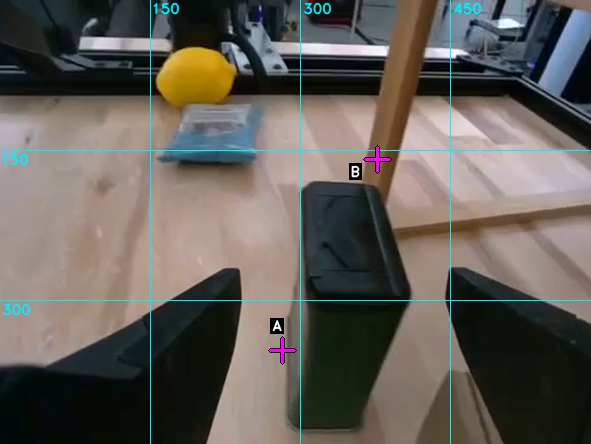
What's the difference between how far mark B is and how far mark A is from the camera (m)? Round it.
0.04 m.
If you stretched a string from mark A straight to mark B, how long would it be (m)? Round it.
0.11 m.
